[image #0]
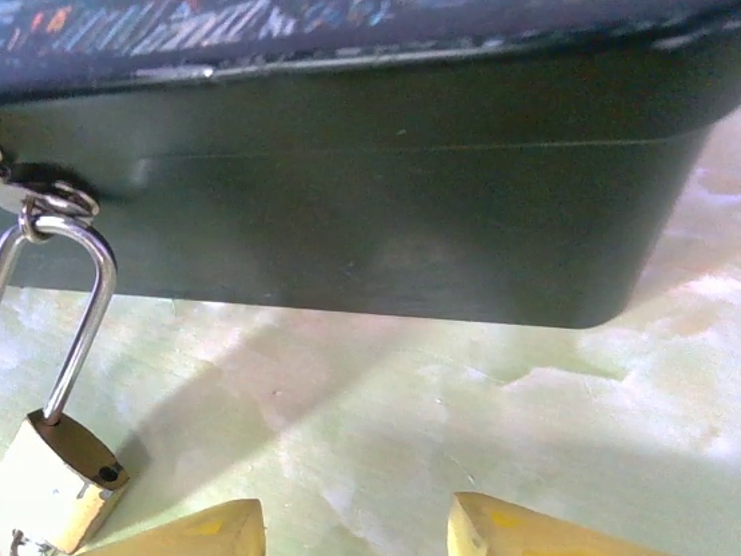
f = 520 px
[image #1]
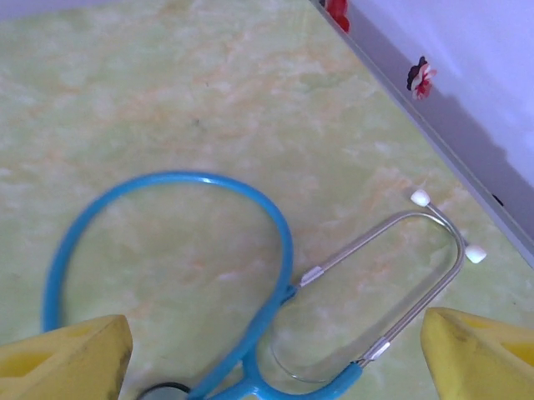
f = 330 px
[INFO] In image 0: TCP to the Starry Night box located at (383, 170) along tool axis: 1.2 cm.
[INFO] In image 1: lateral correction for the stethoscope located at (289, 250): Right.
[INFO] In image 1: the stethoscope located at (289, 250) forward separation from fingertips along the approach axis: 12.2 cm.
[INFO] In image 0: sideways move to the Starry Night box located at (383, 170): 0.4 cm to the right.
